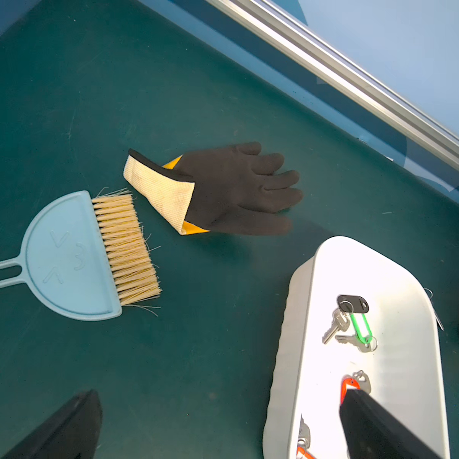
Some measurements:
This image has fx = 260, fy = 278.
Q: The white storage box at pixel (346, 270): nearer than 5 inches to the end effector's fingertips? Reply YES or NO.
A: NO
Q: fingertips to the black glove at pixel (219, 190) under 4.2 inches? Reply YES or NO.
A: NO
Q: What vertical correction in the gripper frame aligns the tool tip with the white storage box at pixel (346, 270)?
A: down by 2.9 inches
